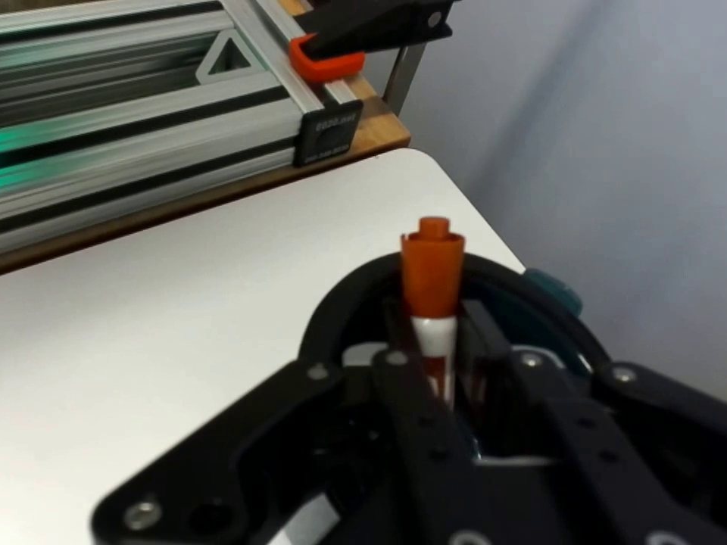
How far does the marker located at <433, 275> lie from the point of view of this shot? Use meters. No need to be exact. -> 0.16 m
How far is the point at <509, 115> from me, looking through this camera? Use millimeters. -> 1030 mm
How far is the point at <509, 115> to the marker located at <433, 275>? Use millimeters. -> 943 mm
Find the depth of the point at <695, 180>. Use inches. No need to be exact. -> 32 in
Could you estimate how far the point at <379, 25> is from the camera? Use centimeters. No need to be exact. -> 30 cm
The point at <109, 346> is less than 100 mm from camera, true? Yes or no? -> no
